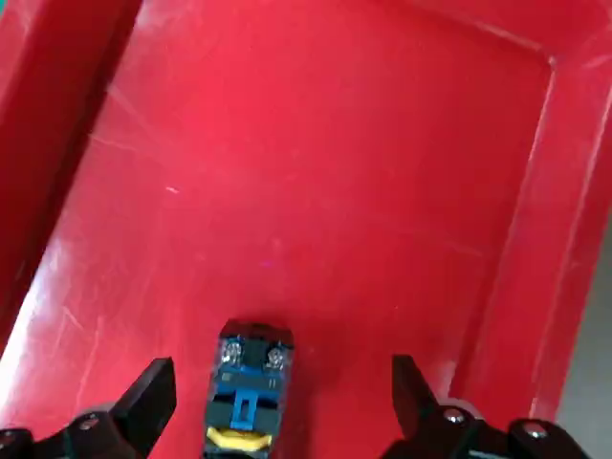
point <503, 385> depth estimate: 162 mm
d(point <501, 372>, point <486, 44>): 162 mm
point <147, 200> camera distance: 172 mm
